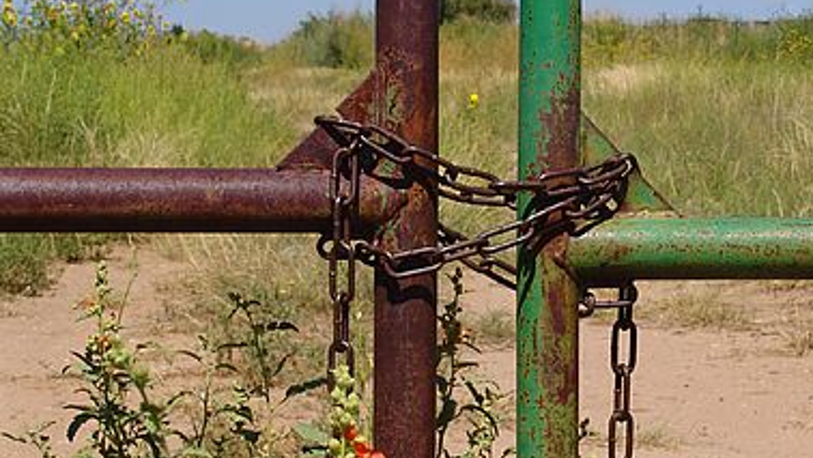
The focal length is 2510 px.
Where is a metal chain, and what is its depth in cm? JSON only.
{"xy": [478, 250], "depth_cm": 242.1}
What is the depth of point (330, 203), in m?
2.419
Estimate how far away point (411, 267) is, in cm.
245.0
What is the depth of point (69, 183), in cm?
236.0
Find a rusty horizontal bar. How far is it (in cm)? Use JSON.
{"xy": [771, 248], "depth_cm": 237.7}
